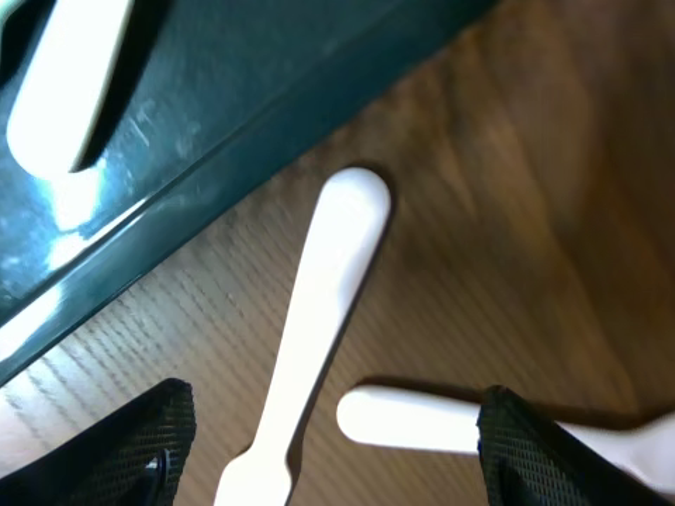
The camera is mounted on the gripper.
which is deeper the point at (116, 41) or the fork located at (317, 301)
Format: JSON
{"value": "fork located at (317, 301)"}
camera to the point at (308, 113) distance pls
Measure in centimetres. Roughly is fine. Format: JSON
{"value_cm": 14}
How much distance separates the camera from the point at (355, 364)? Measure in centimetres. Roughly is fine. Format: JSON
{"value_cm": 17}
